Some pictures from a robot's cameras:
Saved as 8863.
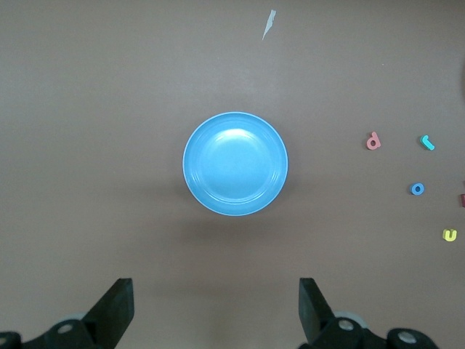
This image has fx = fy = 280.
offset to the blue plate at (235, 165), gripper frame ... 0.011 metres to the right, 0.052 metres up and 0.393 metres forward.
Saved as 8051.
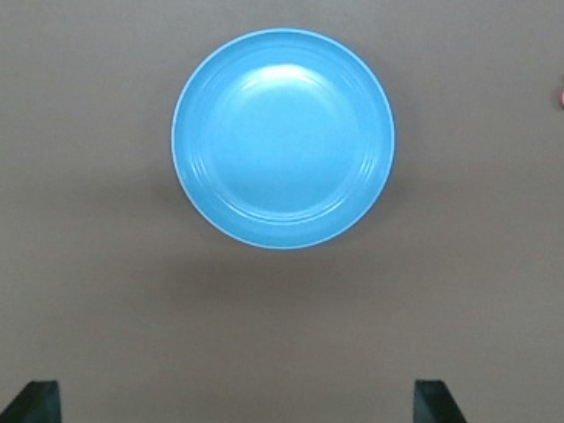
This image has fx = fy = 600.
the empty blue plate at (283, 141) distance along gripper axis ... 0.394 metres.
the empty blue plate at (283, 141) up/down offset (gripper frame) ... 0.052 metres up.
